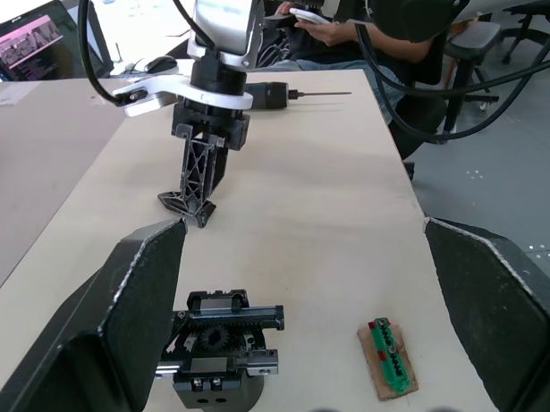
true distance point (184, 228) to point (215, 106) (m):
0.228
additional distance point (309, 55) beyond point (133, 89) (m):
0.667
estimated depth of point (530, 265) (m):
0.067
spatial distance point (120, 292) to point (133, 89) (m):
0.289
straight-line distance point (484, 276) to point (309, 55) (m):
1.002
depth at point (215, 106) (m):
0.310
